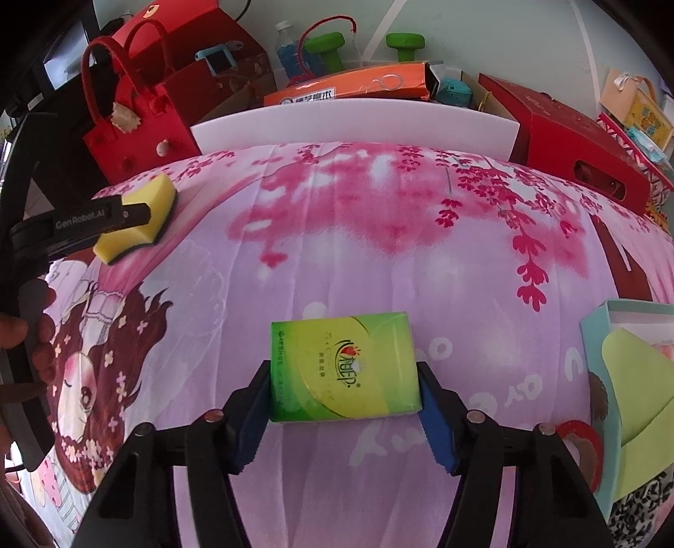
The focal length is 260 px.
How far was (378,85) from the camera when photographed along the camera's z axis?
0.211 meters

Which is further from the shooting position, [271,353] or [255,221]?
[255,221]

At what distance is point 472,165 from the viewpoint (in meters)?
0.197

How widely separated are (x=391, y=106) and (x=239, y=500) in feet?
1.097

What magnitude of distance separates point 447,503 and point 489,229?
171 mm

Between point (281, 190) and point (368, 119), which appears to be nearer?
point (281, 190)

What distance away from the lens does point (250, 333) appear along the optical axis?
135mm

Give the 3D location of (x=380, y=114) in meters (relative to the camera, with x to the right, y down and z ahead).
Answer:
(0.040, -0.190, 0.219)

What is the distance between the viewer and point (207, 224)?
0.183 meters

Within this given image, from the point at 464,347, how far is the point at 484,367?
1.6cm

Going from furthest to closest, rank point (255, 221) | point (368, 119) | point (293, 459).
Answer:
point (368, 119) > point (255, 221) > point (293, 459)

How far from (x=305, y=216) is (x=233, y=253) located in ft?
0.186

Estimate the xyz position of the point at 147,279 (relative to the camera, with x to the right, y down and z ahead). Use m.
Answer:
(-0.153, -0.014, 0.163)

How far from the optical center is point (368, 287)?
144mm

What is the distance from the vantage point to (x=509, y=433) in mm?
67

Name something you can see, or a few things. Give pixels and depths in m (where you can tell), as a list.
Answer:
- green plastic-wrapped tissue pack (343, 366): 0.104 m
- pink floral printed bedsheet (357, 235): 0.162 m
- pale blue open cardboard box (598, 337)

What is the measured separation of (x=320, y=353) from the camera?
107mm

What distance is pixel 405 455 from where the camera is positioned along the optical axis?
0.329 ft
